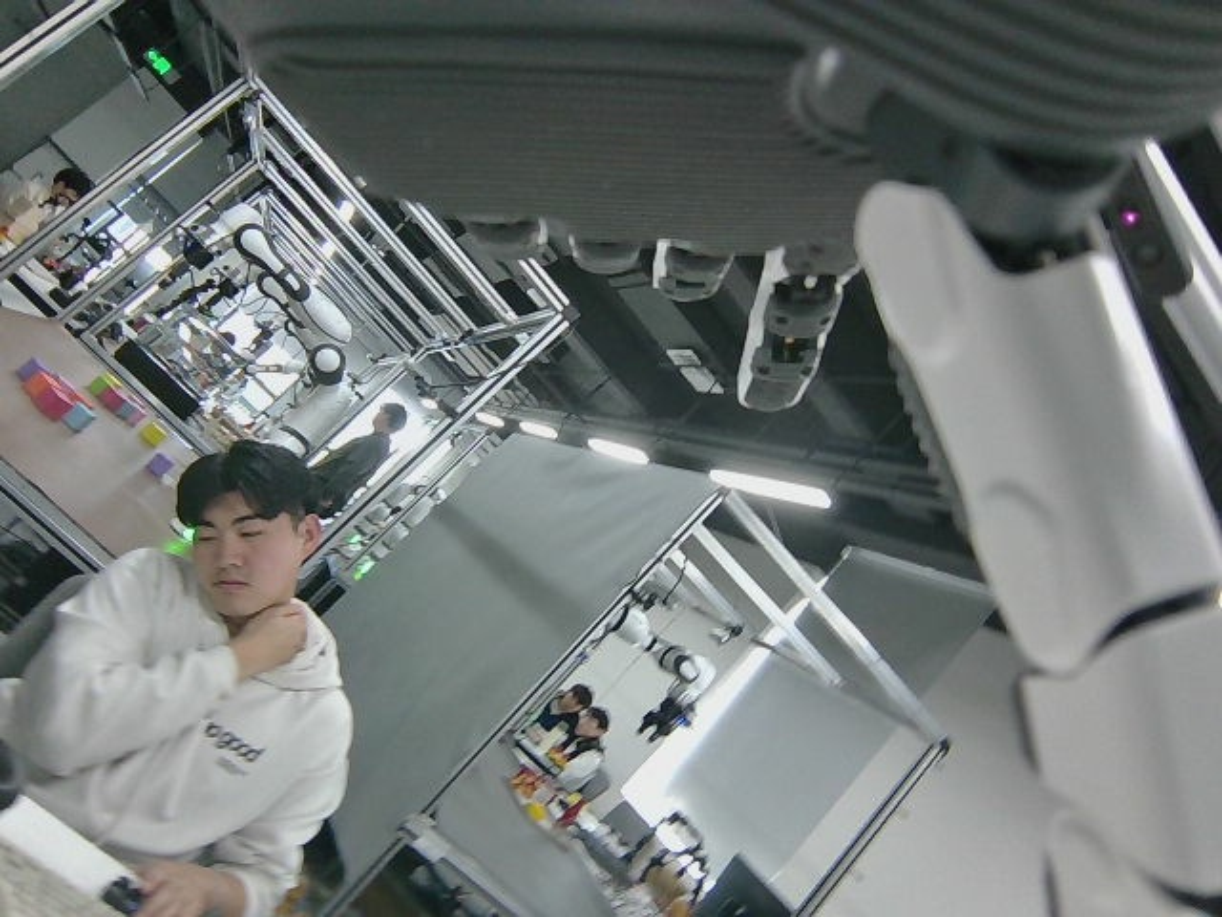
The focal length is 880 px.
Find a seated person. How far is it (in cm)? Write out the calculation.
Pixel: (182, 709)
Edges: (99, 573), (342, 800)
Size in the image = √((342 − 99)² + (800 − 573)²) = 333 px
Real size ≈ 53.0 cm
Distance = focal length × real size / size in the image = 880 × 53.0 / 333 = 140.1 cm
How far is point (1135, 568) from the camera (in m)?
0.074
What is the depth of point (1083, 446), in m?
0.075
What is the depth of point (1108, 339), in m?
0.074
